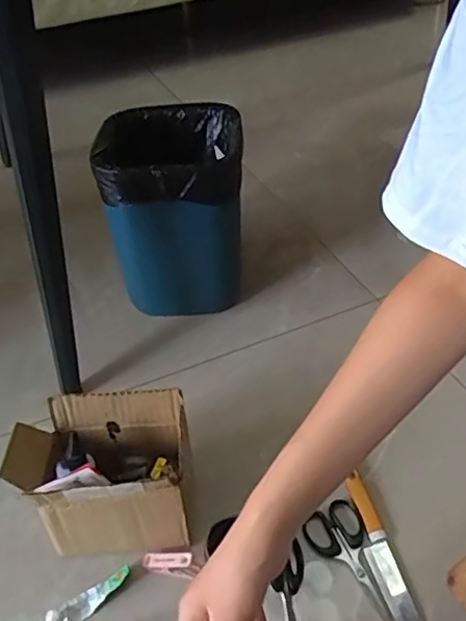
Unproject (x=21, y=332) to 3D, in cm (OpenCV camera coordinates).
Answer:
(-33.3, 3.4, 91.6)

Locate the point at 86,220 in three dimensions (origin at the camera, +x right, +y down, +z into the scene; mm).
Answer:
(-366, -227, 1434)

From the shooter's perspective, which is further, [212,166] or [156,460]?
[212,166]

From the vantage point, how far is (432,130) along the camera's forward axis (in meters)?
0.33

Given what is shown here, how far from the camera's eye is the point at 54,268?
0.77 m

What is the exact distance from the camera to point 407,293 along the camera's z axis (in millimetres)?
433

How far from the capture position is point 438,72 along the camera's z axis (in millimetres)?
309

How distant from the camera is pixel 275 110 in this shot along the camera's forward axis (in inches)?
63.23

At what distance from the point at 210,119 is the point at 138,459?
0.51 m

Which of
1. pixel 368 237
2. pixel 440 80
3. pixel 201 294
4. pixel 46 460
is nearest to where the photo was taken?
pixel 440 80

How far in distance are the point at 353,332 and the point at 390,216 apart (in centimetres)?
49.5

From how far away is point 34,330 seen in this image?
3.026 ft

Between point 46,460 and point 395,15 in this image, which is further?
point 395,15

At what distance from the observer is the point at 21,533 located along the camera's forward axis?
2.269 ft

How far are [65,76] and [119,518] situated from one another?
115.6 centimetres

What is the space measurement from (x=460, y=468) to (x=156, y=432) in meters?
0.34

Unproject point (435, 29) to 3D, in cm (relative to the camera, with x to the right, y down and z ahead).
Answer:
(68.1, -94.3, 189.5)

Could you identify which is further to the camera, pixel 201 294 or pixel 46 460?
pixel 201 294

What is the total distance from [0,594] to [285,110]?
1346mm

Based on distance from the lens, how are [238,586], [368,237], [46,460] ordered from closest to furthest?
[238,586], [46,460], [368,237]

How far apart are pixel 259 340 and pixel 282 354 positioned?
0.04 m

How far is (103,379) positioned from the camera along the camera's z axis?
2.717ft

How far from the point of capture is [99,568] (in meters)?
0.64
